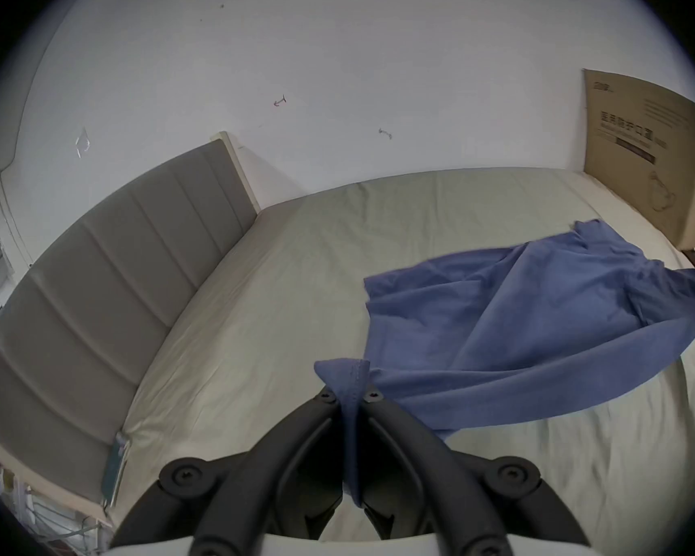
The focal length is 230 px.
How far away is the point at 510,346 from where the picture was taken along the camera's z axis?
200mm

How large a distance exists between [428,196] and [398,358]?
48.9cm

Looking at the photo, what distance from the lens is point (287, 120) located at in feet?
2.290

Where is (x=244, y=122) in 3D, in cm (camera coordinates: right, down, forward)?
(-39.1, -59.9, 69.8)

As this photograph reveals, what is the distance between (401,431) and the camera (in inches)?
2.54

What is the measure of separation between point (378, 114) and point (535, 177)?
0.582m

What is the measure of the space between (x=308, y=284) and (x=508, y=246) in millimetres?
379

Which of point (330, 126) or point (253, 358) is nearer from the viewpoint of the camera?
point (253, 358)

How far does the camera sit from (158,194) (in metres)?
0.444

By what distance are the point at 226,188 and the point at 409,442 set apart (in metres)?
0.869

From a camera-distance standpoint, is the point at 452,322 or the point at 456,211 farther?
the point at 456,211

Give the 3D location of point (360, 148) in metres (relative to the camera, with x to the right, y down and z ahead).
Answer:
(0.045, -0.470, 0.750)

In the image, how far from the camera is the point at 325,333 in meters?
0.327

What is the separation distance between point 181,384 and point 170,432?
9.5cm

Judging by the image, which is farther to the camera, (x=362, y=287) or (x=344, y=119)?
(x=344, y=119)

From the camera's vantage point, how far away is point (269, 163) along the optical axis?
0.811 meters

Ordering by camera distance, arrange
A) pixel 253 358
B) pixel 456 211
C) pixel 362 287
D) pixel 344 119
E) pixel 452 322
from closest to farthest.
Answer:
pixel 452 322 → pixel 253 358 → pixel 362 287 → pixel 456 211 → pixel 344 119

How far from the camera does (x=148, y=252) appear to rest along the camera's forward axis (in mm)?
413

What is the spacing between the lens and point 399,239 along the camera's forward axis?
1.503 feet

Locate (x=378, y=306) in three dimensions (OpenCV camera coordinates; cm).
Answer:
(4.4, 4.0, 32.2)

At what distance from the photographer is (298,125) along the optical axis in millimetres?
709

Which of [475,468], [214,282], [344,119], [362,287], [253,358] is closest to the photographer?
[475,468]

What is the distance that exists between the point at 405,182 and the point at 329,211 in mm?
270
